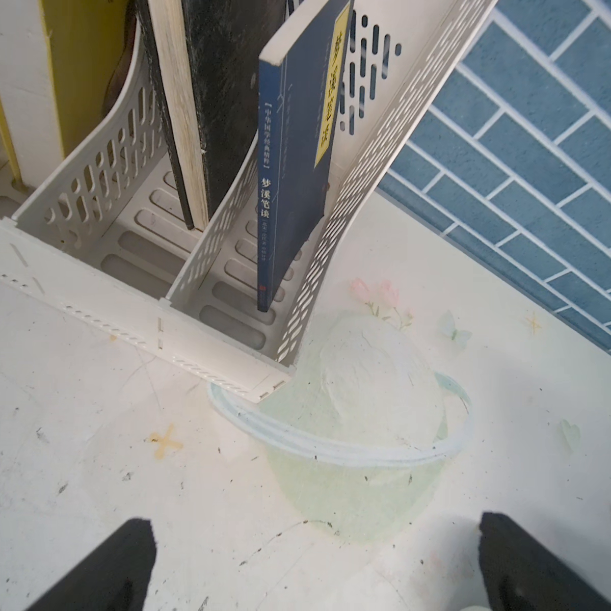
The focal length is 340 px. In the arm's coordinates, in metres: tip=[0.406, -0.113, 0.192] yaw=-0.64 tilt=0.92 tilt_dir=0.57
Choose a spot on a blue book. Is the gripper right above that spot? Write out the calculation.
Blue book: pixel (300, 59)
Going straight down, the gripper lands at: (208, 489)
Gap right in the picture ≈ -0.004 m
Gap up in the picture ≈ 0.181 m
Picture right, in the arm's axes = (cos(yaw), sin(yaw)) = (cos(-0.64), sin(-0.64)) = (0.802, -0.597)
Picture up, in the arm's axes = (-sin(yaw), cos(yaw)) = (0.597, 0.802)
Move = gap right × picture right + gap up × picture up = -0.004 × (0.802, -0.597) + 0.181 × (0.597, 0.802) = (0.105, 0.148) m
Goal = tip + move = (0.406, -0.113) + (0.105, 0.148) = (0.511, 0.035) m
Distance to move = √(0.105² + 0.148²) = 0.181 m
Lined up (within 0.02 m)? 0.181 ≥ 0.02, so no
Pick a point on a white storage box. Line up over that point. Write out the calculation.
White storage box: pixel (93, 244)
Going straight down, the gripper lands at: (208, 489)
Gap right in the picture ≈ -0.104 m
Gap up in the picture ≈ 0.163 m
Picture right, in the arm's axes = (cos(yaw), sin(yaw)) = (cos(-0.64), sin(-0.64)) = (0.802, -0.597)
Picture up, in the arm's axes = (-sin(yaw), cos(yaw)) = (0.597, 0.802)
Move = gap right × picture right + gap up × picture up = -0.104 × (0.802, -0.597) + 0.163 × (0.597, 0.802) = (0.014, 0.193) m
Goal = tip + move = (0.406, -0.113) + (0.014, 0.193) = (0.420, 0.080) m
Distance to move = √(0.014² + 0.193²) = 0.194 m
Already lined up (within 0.02 m)? 0.194 ≥ 0.02, so no
